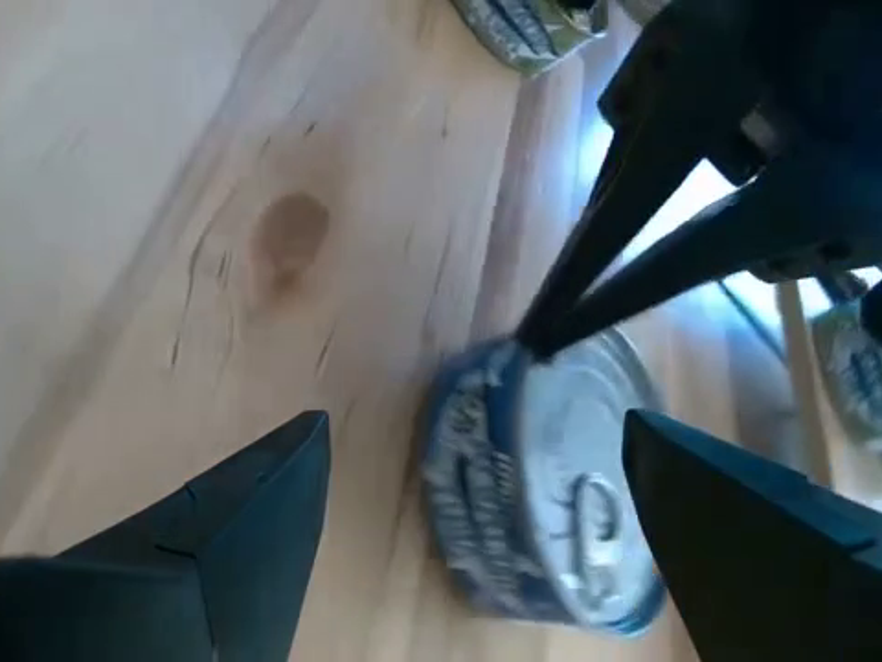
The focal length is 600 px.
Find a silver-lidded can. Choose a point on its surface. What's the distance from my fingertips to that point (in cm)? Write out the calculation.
Where the fingertips would meet: pixel (486, 435), depth ≈ 10.9 cm
Silver-lidded can: pixel (533, 515), depth ≈ 13.9 cm
Forward = object depth − fingertip depth = 13.9 − 10.9 = 3.0 cm
Right of the fingertips ≈ 1.4 cm
Down from the fingertips ≈ 2.4 cm
Distance = √(forward² + right² + down²) = √(3.0² + 1.4² + 2.4²) = 4.1 cm
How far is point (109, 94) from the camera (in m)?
0.13
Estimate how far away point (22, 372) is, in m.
0.10
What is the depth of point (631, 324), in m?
0.28
